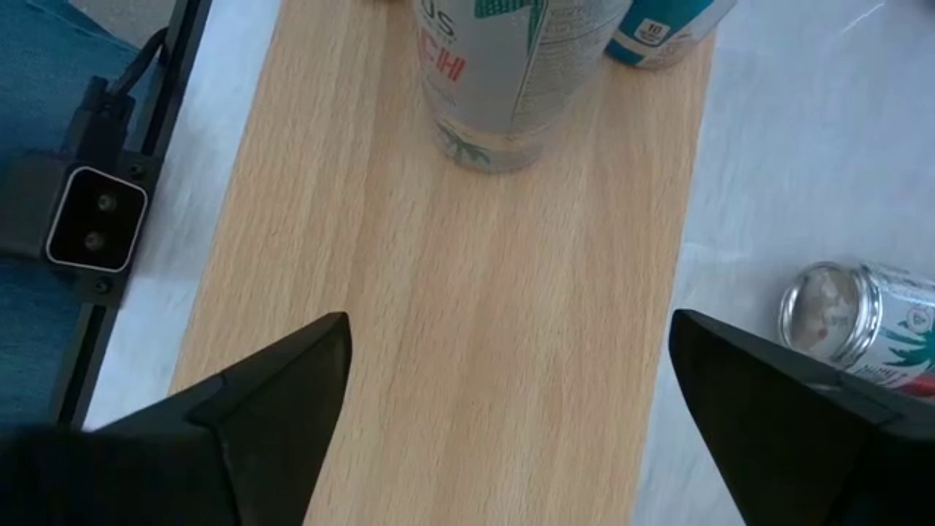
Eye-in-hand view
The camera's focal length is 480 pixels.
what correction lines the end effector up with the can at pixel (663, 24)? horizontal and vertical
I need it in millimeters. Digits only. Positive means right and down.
(63, -77)
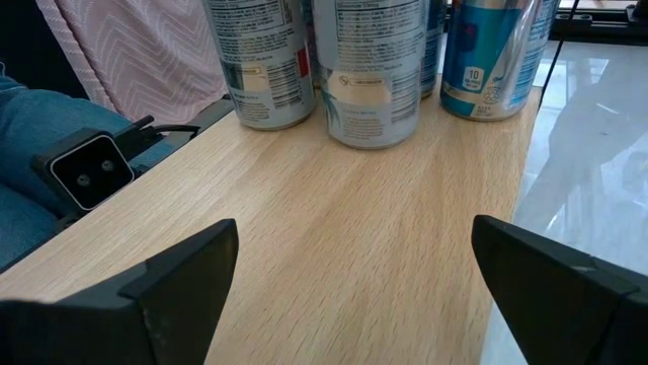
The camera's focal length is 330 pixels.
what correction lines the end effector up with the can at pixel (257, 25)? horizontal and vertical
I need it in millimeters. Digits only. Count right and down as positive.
(-44, -71)
